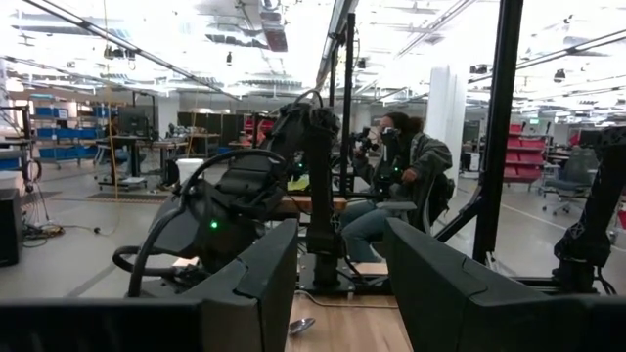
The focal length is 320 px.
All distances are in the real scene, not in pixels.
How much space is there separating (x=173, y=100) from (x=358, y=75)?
10.503ft

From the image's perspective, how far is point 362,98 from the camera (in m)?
5.525

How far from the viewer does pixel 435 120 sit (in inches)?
199.04

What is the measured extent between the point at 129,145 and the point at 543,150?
23.408 feet

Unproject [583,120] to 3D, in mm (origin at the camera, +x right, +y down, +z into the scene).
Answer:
(4505, -971, 5255)

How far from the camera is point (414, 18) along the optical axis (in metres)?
4.327

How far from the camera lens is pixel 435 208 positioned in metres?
2.213

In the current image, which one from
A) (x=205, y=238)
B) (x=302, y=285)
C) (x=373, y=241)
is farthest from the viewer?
(x=373, y=241)

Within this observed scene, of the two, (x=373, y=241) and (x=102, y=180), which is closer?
(x=373, y=241)

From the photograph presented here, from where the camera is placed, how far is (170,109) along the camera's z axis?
5.430m

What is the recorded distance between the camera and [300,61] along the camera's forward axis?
540.6 centimetres

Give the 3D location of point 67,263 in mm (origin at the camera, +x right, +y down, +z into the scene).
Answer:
(-2121, 730, 2689)

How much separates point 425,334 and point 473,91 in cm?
602.1

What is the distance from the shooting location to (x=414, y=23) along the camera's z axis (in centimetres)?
440.2

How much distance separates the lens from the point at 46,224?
3.400 metres

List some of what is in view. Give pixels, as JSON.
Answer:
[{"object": "seated person", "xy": [427, 156]}]

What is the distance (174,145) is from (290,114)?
536.9 cm
